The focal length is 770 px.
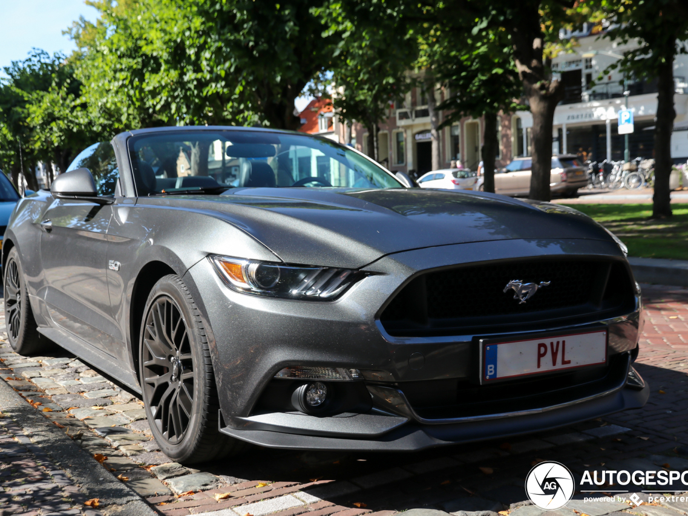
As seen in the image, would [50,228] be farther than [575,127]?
No

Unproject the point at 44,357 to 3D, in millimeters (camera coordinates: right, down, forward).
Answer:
(-2194, 731, 5561)

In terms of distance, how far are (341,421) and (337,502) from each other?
39cm

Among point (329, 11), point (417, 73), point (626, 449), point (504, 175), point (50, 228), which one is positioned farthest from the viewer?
point (417, 73)

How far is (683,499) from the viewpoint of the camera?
111 inches

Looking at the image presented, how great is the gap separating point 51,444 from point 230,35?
1235cm

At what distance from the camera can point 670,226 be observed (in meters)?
13.2

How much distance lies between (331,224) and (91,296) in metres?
1.74

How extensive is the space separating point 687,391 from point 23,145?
4023cm

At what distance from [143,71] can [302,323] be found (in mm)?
22550

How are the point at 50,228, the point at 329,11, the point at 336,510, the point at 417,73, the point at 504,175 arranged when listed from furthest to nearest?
the point at 417,73 > the point at 504,175 > the point at 329,11 > the point at 50,228 > the point at 336,510

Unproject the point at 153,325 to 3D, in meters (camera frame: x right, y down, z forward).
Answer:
(-0.82, 0.29, 3.28)

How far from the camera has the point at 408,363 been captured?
262cm

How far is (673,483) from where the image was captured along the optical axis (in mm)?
2979

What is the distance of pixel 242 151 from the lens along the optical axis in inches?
166

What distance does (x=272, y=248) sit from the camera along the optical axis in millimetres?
2743

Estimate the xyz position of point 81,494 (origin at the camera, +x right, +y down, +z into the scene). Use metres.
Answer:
(-0.99, 0.89, 2.85)

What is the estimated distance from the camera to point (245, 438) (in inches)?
107

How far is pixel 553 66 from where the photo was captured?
44125mm

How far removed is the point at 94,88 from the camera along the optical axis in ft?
94.5

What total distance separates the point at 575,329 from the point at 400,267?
756 mm

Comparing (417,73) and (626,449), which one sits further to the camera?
(417,73)

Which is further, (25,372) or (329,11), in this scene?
(329,11)
